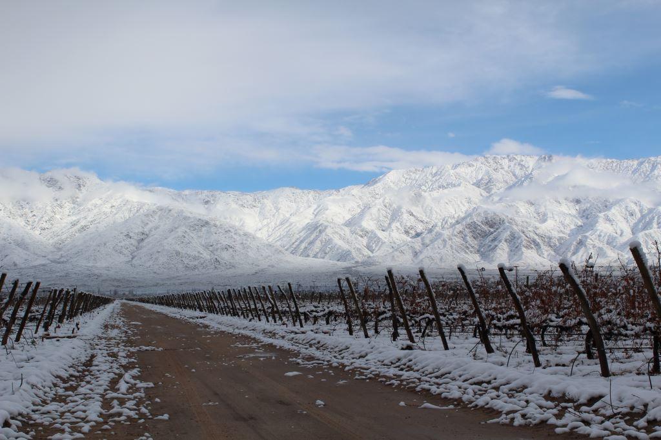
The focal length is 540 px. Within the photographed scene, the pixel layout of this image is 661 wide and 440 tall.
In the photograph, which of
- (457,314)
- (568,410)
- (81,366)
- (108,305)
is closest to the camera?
(568,410)

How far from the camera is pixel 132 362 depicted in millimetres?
13969

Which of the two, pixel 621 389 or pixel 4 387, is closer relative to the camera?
pixel 621 389

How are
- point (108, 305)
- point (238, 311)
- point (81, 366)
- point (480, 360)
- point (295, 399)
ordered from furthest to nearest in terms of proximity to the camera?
point (108, 305), point (238, 311), point (81, 366), point (480, 360), point (295, 399)

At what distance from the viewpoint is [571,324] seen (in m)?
12.1

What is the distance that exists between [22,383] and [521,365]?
917cm

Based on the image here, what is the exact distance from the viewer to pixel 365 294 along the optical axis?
77.9ft

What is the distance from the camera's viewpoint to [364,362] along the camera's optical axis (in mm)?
12953

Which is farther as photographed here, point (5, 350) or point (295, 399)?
point (5, 350)

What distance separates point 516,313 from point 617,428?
8518mm

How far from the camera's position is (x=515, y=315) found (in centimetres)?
1440

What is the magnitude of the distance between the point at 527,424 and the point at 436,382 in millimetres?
2962

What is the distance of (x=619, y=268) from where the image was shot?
12.5 metres

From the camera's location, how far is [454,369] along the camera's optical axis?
34.7 ft

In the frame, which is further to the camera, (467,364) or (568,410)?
(467,364)

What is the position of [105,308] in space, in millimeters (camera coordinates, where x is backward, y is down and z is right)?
(-64562, 10484, -26767)

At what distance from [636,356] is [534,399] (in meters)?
3.62

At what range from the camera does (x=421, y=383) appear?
10094 millimetres

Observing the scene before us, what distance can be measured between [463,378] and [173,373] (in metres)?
6.28

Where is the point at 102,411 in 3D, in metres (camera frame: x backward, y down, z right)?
(-8.40, 2.97, -3.52)

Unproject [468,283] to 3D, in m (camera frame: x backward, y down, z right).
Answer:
(-11.95, 1.40, 3.04)

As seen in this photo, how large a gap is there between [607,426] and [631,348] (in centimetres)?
440

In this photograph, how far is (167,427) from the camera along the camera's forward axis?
7504 millimetres
